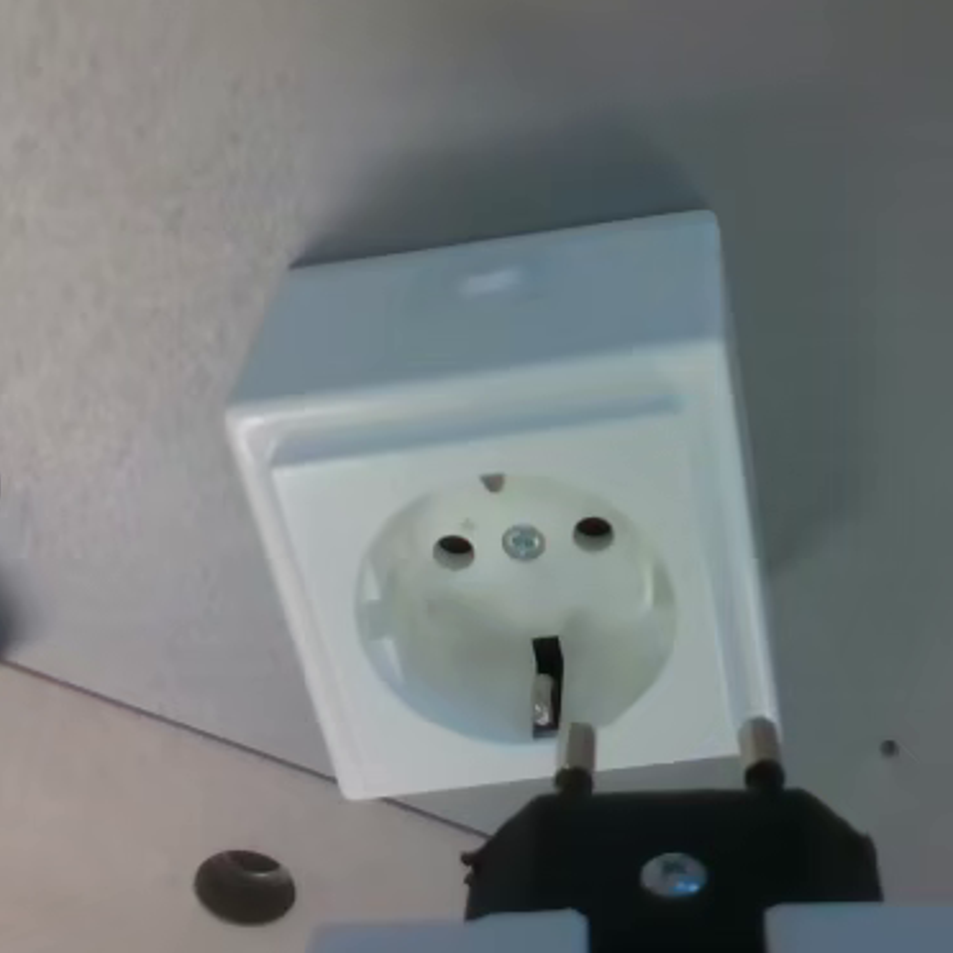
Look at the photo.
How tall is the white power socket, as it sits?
~0.048 metres

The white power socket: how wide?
~0.058 metres

